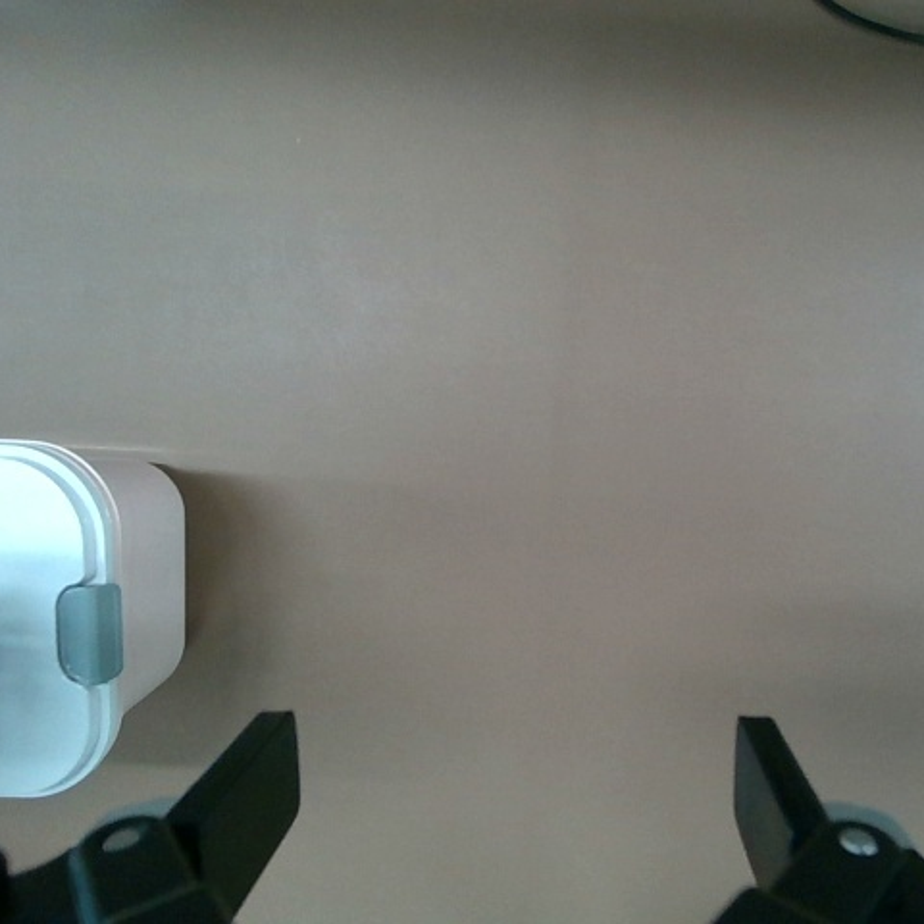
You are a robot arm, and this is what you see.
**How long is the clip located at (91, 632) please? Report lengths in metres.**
It comes to about 0.067 m.

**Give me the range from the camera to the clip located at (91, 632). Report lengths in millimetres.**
Maybe 480 mm.

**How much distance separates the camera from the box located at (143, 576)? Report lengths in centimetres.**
I'd say 54.0 cm.

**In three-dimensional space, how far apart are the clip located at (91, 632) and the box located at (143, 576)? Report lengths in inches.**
I'd say 2.6 in.

